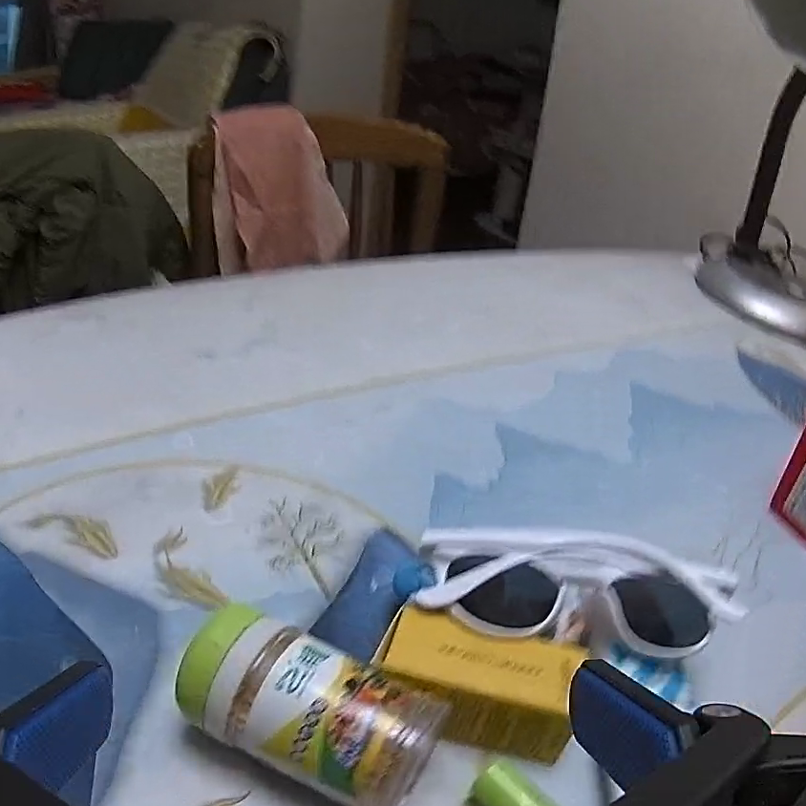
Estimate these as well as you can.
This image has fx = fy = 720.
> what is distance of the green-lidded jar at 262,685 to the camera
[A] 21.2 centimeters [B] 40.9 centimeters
A
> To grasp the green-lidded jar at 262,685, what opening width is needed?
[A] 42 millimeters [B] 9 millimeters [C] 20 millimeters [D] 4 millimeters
A
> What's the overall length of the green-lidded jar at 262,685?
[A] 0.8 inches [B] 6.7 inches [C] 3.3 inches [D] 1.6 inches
C
